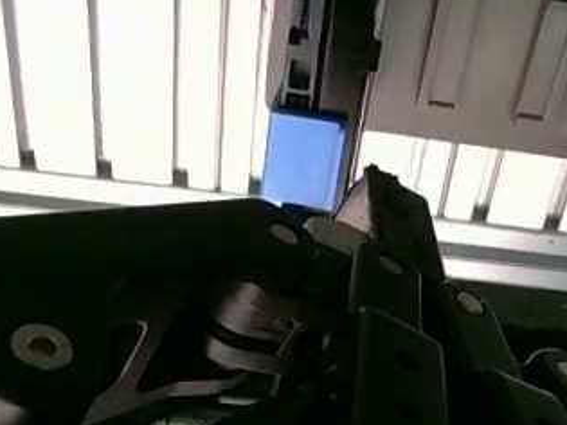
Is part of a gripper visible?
Yes, it is.
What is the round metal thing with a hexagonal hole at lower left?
It is a bolt head.
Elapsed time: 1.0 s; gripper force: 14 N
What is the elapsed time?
The elapsed time is 1.0 s.
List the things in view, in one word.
gripper
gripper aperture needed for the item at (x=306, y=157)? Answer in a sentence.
Measured across, the item at (x=306, y=157) comes to 22 millimetres.
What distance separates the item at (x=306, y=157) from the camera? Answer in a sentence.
In camera coordinates, the item at (x=306, y=157) has a depth of 194 millimetres.
